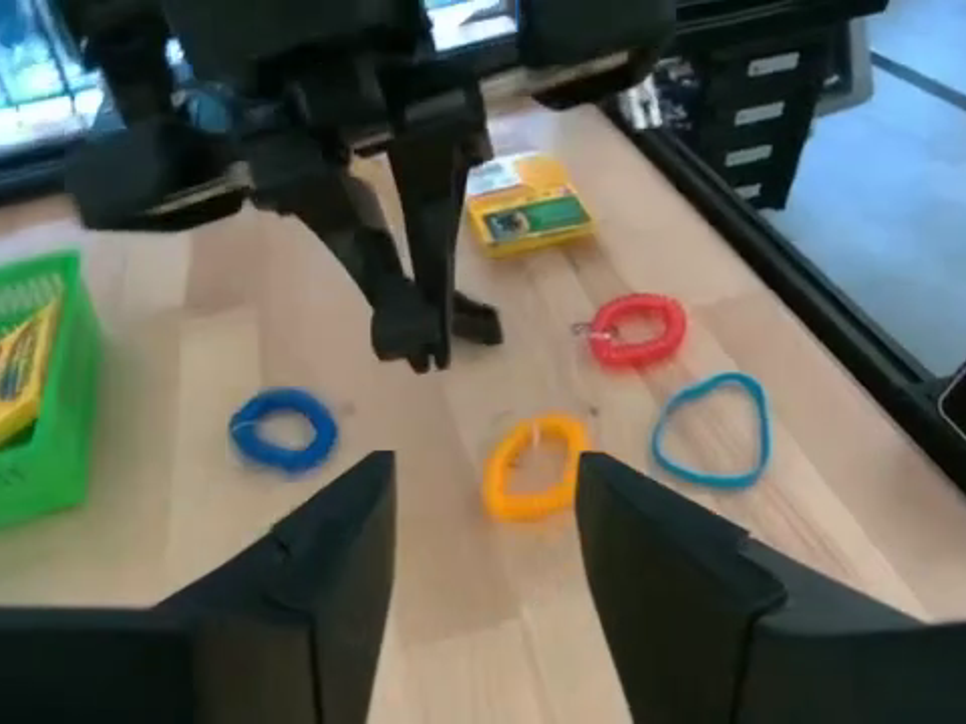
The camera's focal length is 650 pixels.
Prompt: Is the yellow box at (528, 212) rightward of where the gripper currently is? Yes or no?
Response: yes

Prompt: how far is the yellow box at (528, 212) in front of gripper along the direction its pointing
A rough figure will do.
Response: The yellow box at (528, 212) is 33 cm ahead.

